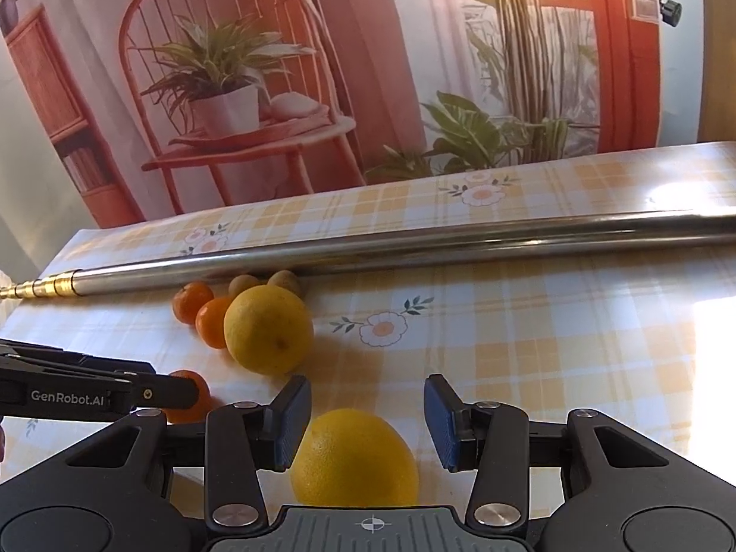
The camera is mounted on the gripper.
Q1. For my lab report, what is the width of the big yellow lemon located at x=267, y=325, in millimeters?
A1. 55mm

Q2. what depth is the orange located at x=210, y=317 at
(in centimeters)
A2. 28.9cm

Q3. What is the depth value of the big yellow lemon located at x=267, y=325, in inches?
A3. 9.7in

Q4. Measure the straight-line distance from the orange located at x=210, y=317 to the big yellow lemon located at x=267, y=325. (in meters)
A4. 0.066m

